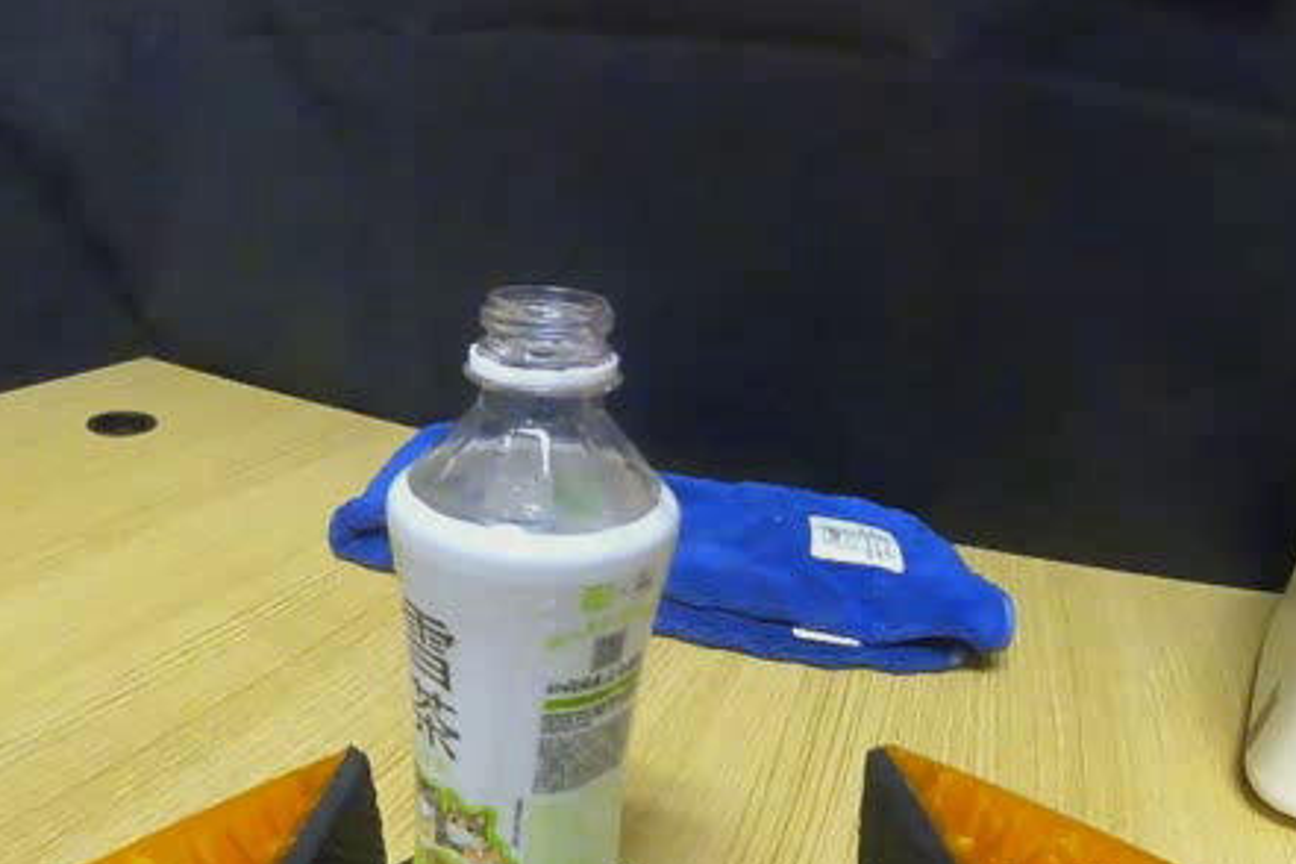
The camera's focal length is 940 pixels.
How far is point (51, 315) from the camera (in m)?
0.950
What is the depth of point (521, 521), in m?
0.173
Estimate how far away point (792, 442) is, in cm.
59.8
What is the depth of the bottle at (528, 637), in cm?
19.3
